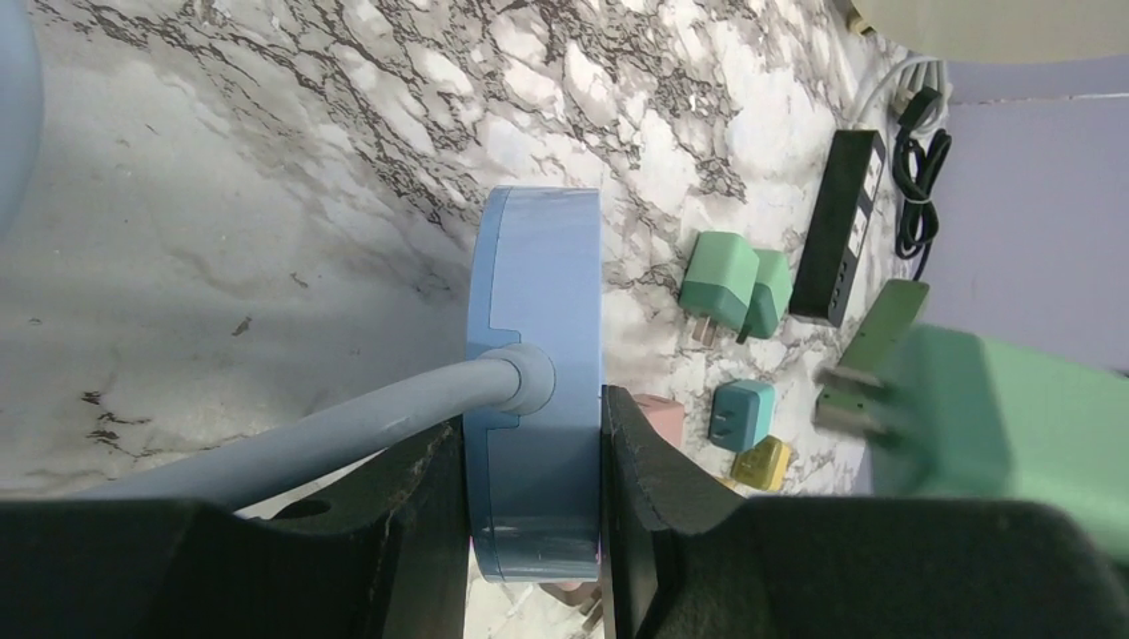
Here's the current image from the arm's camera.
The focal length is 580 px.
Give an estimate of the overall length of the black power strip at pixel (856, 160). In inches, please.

Approximately 6.2in.

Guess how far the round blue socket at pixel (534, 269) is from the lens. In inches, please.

Approximately 4.8in.

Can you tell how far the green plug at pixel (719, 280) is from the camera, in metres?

Approximately 0.313m.

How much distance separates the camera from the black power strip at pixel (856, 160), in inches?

Approximately 17.9in.

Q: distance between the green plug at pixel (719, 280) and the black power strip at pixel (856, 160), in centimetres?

Approximately 23.1cm.

